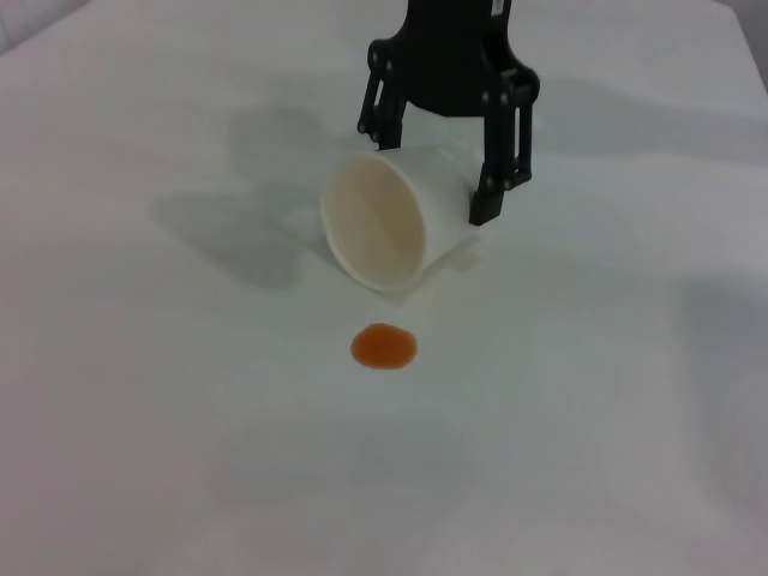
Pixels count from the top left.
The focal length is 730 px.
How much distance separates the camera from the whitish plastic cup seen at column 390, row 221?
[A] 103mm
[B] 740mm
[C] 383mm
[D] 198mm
C

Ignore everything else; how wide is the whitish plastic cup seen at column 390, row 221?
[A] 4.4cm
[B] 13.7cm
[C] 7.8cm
C

